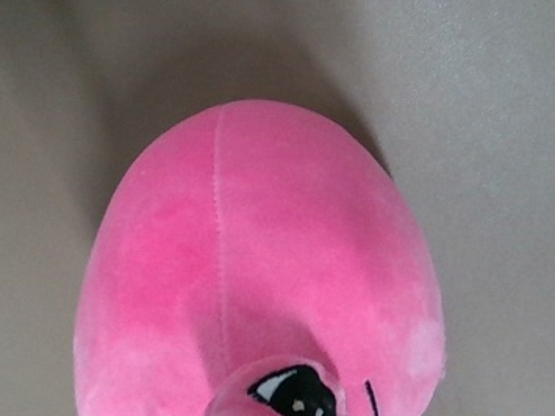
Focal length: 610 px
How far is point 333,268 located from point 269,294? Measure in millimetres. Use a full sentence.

Measured point to point, point 333,268 and point 269,294 are 24 mm apart.

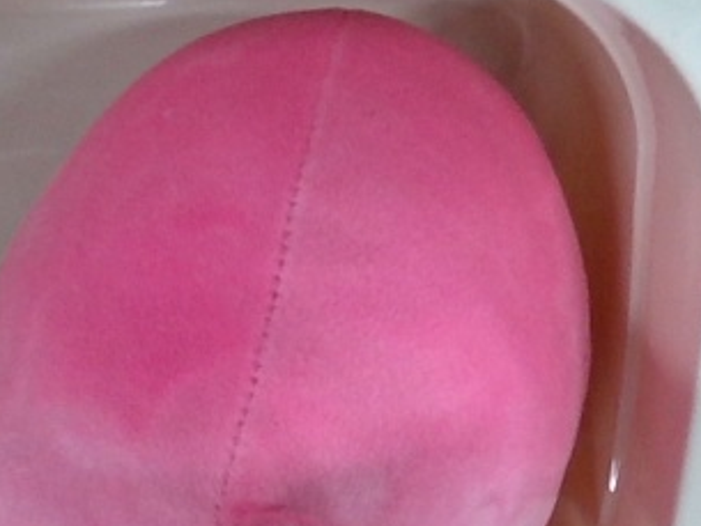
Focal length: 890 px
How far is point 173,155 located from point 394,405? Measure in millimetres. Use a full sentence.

Measured point to point, point 173,155 and point 394,405 are 67 mm apart.

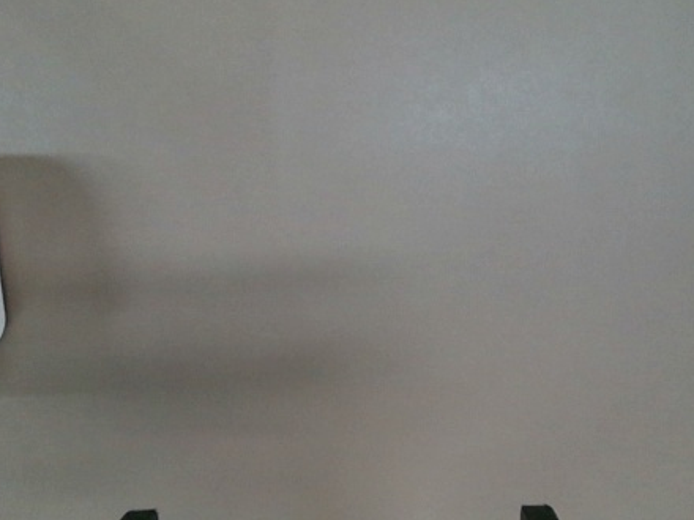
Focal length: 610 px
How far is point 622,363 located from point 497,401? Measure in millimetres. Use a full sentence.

Measured point to point, point 622,363 and point 497,401 are 141 mm apart.

